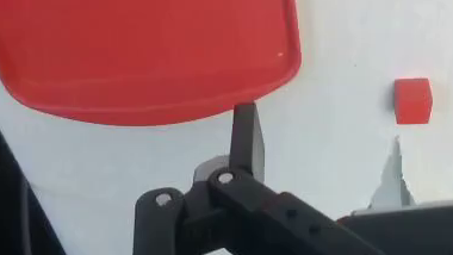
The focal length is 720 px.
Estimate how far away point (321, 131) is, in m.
0.686
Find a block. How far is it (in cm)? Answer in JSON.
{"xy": [414, 100], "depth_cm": 62.5}
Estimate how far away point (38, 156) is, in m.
0.714
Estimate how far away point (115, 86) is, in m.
0.641
